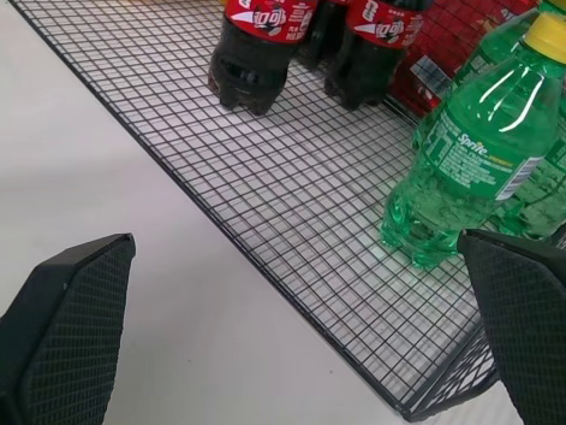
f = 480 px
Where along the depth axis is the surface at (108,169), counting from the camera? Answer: Its depth is about 11.8 in.
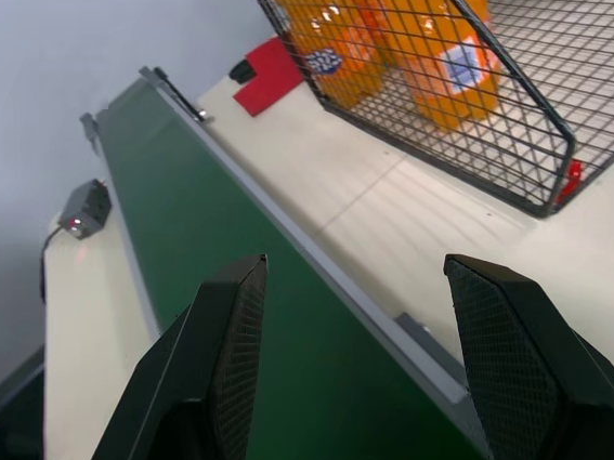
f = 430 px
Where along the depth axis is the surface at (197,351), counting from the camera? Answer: Its depth is about 2.6 in.
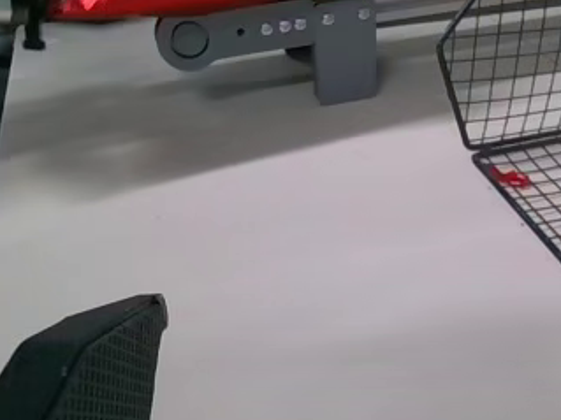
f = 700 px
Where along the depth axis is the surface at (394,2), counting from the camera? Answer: Its depth is about 19.6 in.
